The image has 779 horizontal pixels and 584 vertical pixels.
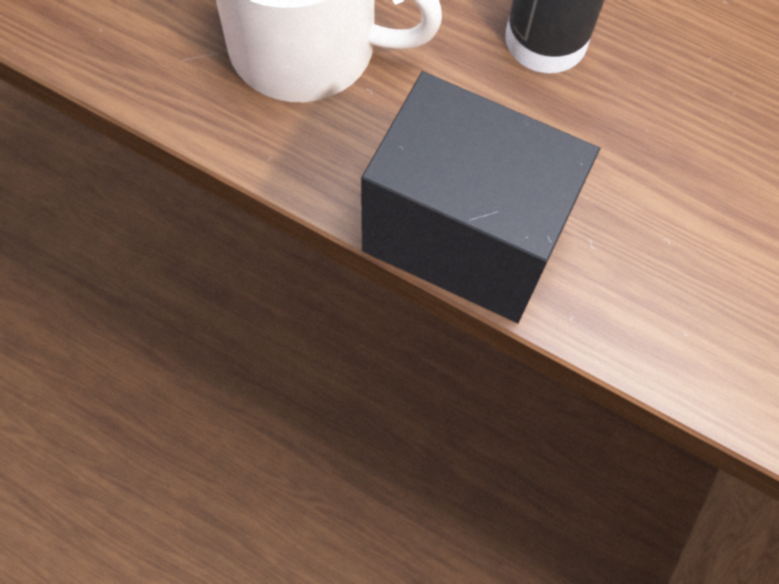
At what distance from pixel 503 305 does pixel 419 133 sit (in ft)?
0.320

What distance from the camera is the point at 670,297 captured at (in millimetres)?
477

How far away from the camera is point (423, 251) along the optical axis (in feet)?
1.460

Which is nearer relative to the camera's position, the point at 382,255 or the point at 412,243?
the point at 412,243

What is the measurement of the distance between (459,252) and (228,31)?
0.565 ft

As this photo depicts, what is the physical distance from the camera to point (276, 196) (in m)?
0.493

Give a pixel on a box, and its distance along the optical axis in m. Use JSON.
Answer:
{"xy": [471, 195], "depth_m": 0.404}

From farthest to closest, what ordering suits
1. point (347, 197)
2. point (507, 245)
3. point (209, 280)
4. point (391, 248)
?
point (209, 280), point (347, 197), point (391, 248), point (507, 245)

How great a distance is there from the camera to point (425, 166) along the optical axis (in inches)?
16.08

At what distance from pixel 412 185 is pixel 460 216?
0.98 inches

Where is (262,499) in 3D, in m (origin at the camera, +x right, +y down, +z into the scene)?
(-0.151, 0.249, 1.122)

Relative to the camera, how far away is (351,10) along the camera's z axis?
46.0cm

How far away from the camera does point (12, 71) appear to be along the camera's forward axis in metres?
0.523

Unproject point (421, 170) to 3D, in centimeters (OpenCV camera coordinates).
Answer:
(1.4, -5.3, 40.8)

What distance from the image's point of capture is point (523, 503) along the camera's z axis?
112.7 cm

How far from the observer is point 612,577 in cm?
109.9

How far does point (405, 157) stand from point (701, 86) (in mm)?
209

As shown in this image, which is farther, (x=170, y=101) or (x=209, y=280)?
(x=209, y=280)
